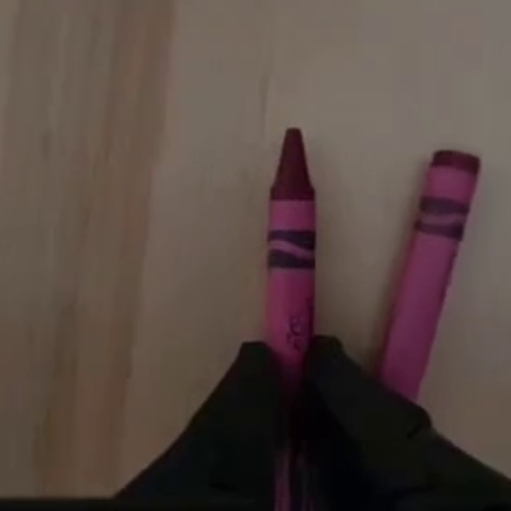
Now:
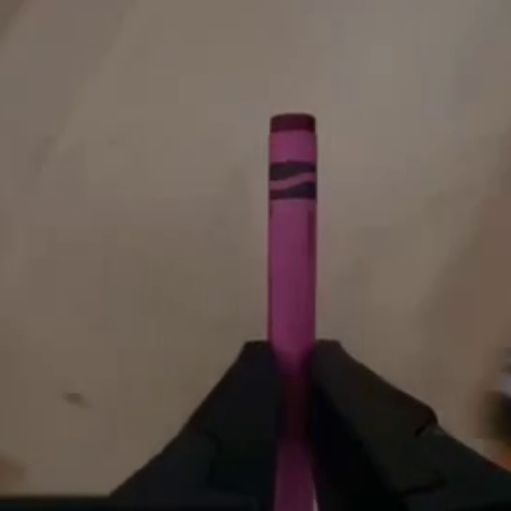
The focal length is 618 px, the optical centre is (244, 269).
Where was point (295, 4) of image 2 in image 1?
[425, 51]
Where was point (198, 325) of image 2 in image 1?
hidden
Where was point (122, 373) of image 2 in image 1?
out of view
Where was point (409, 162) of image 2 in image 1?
out of view
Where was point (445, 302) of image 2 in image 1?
out of view
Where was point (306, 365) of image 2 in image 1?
on the gripper
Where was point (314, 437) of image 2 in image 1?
on the gripper
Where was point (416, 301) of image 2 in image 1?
out of view
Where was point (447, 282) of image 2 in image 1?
out of view
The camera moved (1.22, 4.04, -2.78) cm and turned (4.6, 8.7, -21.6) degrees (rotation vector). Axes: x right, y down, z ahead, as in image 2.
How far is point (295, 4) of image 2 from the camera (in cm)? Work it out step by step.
Same point in image 1: (425, 51)
Lens distortion: small
With the camera's turn undone = (425, 51) rotated by (-4.6, -8.7, 21.6) degrees = (380, 171)
Parallax in y = 171 - 4 = 167 px
Pixels from centre = 171 - 269 = -98 px
Depth = (focal length * move down - pixels from centre * move ahead) / parallax = (618 * 4.04 - (-98) * (-2.78)) / 167 = (2496.72 - 272.44) / 167 = 2224.28 / 167 = 13.3 cm
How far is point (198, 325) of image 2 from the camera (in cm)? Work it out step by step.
Same point in image 1: hidden, so can't triangulate
Estimated depth ≈ 13.0 cm
